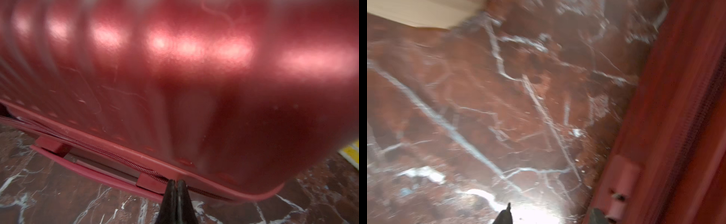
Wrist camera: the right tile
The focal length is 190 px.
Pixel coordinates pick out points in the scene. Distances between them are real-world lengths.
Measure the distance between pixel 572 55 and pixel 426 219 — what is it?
0.852 feet

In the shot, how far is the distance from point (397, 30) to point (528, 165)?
213 mm

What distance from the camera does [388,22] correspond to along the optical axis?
21.8 cm

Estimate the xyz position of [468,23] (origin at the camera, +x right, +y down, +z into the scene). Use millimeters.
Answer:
(-91, -96, 220)

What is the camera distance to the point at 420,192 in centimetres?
22.8

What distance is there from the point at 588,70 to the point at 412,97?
0.210m

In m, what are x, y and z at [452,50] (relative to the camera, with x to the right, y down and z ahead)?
(-0.111, -0.067, 0.221)

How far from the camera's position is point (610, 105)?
23.0cm

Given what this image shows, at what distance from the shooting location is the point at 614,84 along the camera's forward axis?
0.229m

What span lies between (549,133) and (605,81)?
0.092m

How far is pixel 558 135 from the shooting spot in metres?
0.230

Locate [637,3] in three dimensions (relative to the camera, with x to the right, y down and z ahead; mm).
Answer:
(111, -123, 225)

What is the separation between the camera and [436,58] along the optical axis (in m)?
0.221

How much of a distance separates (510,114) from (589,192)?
0.135 metres

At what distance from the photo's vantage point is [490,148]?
228mm

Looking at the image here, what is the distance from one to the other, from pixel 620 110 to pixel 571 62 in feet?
0.268

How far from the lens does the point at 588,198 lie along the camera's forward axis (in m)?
0.235

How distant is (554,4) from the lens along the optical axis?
0.223 meters
